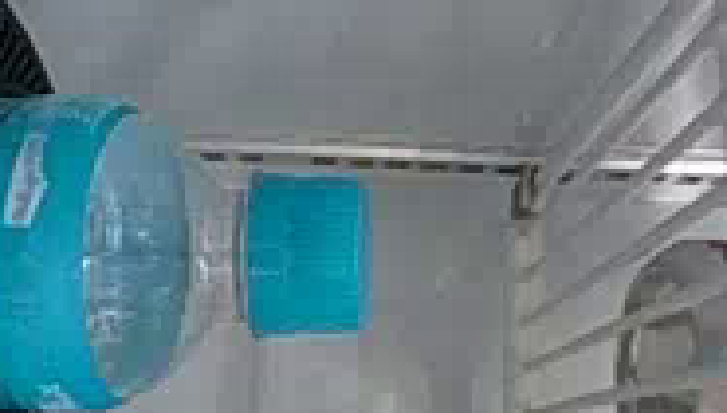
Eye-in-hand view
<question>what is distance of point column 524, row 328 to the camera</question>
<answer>Measured from the camera, point column 524, row 328 is 12.1 inches away.</answer>
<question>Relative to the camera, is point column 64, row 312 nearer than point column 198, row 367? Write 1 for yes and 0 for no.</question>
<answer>1</answer>
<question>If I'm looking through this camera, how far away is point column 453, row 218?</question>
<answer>The range from the camera to point column 453, row 218 is 13.8 inches.</answer>
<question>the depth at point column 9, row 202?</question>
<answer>Seen from the camera, point column 9, row 202 lies at a depth of 5.7 inches.</answer>
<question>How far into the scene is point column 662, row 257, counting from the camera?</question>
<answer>The depth at point column 662, row 257 is 8.0 inches.</answer>
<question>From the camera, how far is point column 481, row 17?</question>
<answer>By my estimate, point column 481, row 17 is 9.1 inches from the camera.</answer>
